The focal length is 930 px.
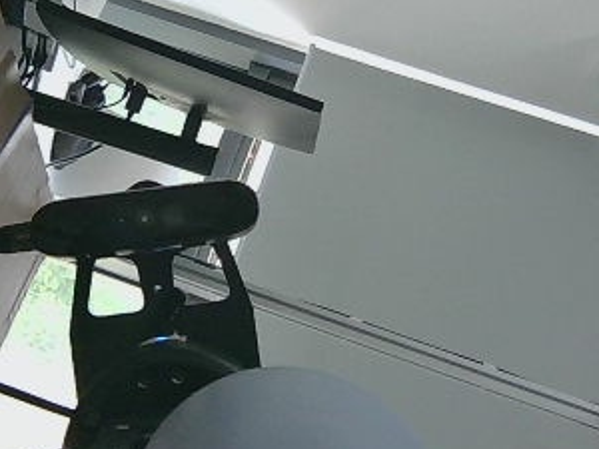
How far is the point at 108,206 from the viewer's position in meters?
0.35

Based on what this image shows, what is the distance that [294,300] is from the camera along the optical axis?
141.5 cm

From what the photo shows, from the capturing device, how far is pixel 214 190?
1.179 feet

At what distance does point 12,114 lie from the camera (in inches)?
41.95

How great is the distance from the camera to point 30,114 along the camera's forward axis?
1.13 metres

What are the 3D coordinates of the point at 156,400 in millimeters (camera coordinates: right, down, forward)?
(-50, 61, 326)

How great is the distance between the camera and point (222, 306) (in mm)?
376

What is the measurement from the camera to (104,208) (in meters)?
0.35

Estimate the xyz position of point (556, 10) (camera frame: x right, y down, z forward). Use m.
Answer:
(0.701, -0.587, 2.574)

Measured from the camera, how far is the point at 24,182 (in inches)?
47.65

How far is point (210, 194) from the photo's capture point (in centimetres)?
35.8
